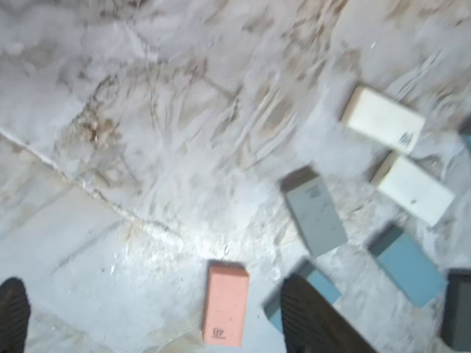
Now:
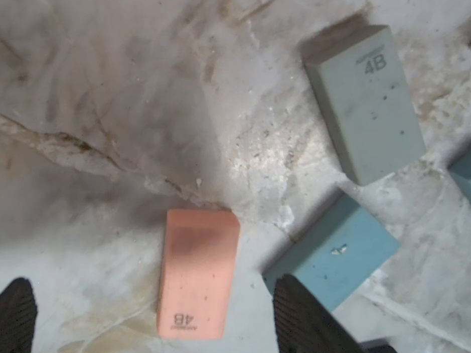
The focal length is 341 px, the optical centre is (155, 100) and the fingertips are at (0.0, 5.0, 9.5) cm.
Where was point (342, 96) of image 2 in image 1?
[299, 209]
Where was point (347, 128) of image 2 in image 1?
[304, 226]
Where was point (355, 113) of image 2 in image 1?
[306, 218]
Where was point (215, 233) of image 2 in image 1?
[236, 280]
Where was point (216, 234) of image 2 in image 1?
[236, 281]
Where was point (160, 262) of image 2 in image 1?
[205, 297]
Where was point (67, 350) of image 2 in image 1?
[148, 352]
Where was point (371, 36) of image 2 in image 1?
[311, 179]
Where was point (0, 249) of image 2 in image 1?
[117, 284]
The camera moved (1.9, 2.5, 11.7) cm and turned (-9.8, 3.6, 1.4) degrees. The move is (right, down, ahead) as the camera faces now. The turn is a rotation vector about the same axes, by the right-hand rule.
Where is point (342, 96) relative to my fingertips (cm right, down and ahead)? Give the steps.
Same point in image 1: (299, 209)
Lens distortion: small
Corrected for the turn = (299, 209) rotated by (9.8, -3.6, -1.4) degrees = (271, 143)
Disparity in x = 271 − 342 = -71 px
Pixels from centre = 271 − 155 = 116 px
Depth = (focal length × move right − pixels from centre × move ahead) ÷ disparity = (341 × 1.9 − 116 × 11.7) ÷ (-71) = (647.9 − 1357.2) ÷ (-71) = -709.3 ÷ (-71) = 10.0 cm
Right of the camera = (x − centre x) × depth ÷ focal length = (342 − 155) × 10.0 ÷ 341 = 5.5 cm
Down from the camera = (y − centre y) × depth ÷ focal length = (96 − 100) × 10.0 ÷ 341 = -0.1 cm
Offset = (right, down, depth) − fingertips = (5.5, -0.1, 10.0) − (0.0, 5.0, 9.5) = (5.5, -5.1, 0.5) cm
If I closed now, would that point be between the fingertips? no
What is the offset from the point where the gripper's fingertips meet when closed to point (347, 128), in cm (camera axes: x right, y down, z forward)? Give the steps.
Same point in image 1: (304, 226)
Lens distortion: small
Corrected for the turn = (304, 226) rotated by (9.8, -3.6, -1.4) degrees = (275, 158)
Disparity in x = 275 − 347 = -72 px
Pixels from centre = 275 − 155 = 120 px
Depth = (focal length × move right − pixels from centre × move ahead) ÷ disparity = (341 × 1.9 − 120 × 11.7) ÷ (-72) = (647.9 − 1404) ÷ (-72) = -756.1 ÷ (-72) = 10.5 cm
Right of the camera = (x − centre x) × depth ÷ focal length = (347 − 155) × 10.5 ÷ 341 = 5.9 cm
Down from the camera = (y − centre y) × depth ÷ focal length = (128 − 100) × 10.5 ÷ 341 = 0.9 cm
Offset = (right, down, depth) − fingertips = (5.9, 0.9, 10.5) − (0.0, 5.0, 9.5) = (5.9, -4.1, 1.0) cm
If I closed now, would that point be between the fingertips? no
